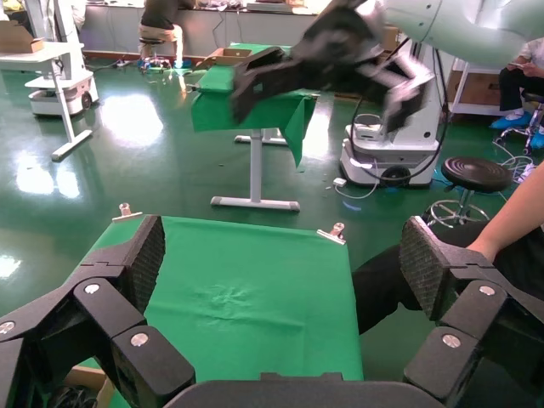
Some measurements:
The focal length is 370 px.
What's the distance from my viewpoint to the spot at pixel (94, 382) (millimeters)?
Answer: 534
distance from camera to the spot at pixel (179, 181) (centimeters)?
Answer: 259.6
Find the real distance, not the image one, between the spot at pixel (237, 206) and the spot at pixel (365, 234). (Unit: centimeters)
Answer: 79.5
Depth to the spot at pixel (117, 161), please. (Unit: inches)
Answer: 109.7
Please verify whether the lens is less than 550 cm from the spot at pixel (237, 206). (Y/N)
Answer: Y
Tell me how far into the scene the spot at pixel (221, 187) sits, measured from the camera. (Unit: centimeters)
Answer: 256.2
